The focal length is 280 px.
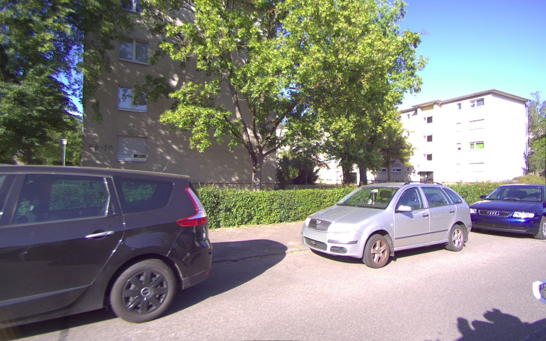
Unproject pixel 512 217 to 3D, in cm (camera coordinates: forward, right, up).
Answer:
(725, 614, -112)

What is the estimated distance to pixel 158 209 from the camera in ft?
10.7

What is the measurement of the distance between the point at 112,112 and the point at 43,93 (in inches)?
256

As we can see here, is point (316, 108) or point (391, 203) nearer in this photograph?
point (391, 203)

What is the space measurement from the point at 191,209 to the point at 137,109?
15143 mm

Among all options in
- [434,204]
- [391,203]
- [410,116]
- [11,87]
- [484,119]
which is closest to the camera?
[391,203]

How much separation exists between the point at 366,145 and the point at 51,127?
27.0 m

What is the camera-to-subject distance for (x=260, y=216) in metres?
8.98

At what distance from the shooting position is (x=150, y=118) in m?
16.6

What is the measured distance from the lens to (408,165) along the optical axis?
44.4m

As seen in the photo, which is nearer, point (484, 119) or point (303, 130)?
point (303, 130)

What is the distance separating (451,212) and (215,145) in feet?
48.8

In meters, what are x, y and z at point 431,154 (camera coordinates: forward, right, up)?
(40.77, 22.76, 2.53)

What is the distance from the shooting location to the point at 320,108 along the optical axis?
425 inches

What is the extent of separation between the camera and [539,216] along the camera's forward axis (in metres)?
7.46

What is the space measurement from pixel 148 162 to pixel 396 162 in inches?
1604

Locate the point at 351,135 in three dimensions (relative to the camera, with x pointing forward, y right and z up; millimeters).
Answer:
(10571, 2903, 1328)

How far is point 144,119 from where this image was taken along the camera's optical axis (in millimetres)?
16457

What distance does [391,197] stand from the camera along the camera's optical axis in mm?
5291

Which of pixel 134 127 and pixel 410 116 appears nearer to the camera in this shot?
pixel 134 127

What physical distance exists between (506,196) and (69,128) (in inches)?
579

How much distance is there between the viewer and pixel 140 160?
16.4 metres

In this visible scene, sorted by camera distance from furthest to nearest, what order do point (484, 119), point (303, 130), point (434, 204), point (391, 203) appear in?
point (484, 119) > point (303, 130) > point (434, 204) > point (391, 203)
